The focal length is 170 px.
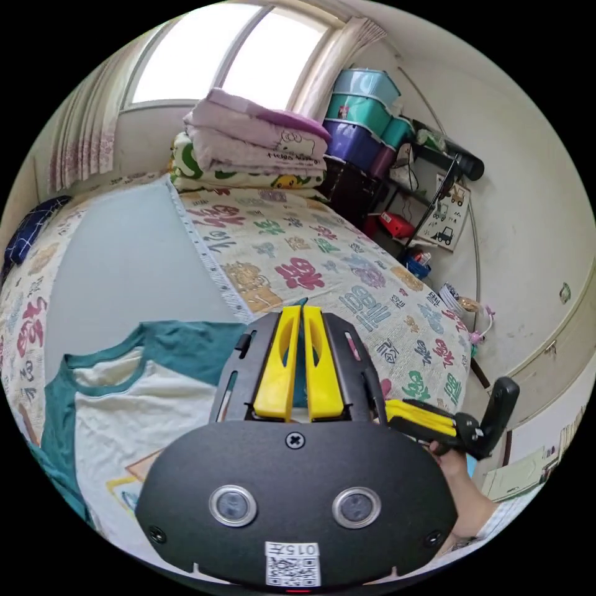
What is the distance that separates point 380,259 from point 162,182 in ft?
4.89

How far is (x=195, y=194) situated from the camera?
776mm

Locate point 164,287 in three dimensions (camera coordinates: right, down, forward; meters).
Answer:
(-0.342, -0.043, 0.363)

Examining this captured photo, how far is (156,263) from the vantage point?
39.6 centimetres

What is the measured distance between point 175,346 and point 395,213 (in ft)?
8.55

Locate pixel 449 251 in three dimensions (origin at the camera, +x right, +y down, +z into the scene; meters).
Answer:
(1.843, -0.648, 1.604)

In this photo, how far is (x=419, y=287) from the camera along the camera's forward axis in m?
0.92

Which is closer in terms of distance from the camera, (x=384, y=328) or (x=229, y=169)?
(x=384, y=328)

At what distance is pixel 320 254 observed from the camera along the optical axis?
731 mm

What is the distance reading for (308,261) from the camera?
66.5 cm

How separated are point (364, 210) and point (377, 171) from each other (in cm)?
50.1

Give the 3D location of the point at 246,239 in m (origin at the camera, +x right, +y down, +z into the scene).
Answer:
(-0.203, -0.244, 0.621)

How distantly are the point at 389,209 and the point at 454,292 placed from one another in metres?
1.35

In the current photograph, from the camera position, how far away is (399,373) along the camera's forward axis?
461 mm

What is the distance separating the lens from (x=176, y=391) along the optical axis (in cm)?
23.8

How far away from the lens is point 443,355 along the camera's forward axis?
0.59 m

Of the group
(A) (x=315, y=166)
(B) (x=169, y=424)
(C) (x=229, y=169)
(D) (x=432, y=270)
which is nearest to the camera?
(B) (x=169, y=424)

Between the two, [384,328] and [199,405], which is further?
[384,328]

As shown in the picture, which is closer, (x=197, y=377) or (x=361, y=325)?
(x=197, y=377)

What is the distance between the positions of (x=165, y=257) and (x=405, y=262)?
2.15 m

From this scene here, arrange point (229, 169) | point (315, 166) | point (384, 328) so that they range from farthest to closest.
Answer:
point (315, 166)
point (229, 169)
point (384, 328)

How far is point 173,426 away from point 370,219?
227.7 cm

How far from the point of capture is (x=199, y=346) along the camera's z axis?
0.999 feet
